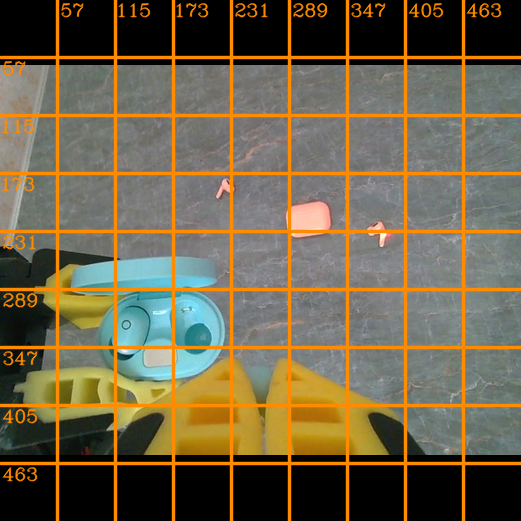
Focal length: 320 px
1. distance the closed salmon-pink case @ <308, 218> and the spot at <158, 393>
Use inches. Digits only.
12.9
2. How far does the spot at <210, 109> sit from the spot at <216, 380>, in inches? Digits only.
20.3
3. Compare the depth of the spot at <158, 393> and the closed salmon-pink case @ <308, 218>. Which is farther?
closed salmon-pink case @ <308, 218>
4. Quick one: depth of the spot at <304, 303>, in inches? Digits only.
17.3
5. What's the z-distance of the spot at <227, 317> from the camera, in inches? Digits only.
18.5
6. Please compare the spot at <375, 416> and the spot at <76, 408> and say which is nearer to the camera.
spot at <375, 416>
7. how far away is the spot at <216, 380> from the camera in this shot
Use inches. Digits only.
3.0
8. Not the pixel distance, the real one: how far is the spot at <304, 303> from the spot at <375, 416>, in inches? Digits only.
15.0
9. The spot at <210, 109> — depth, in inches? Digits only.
20.1
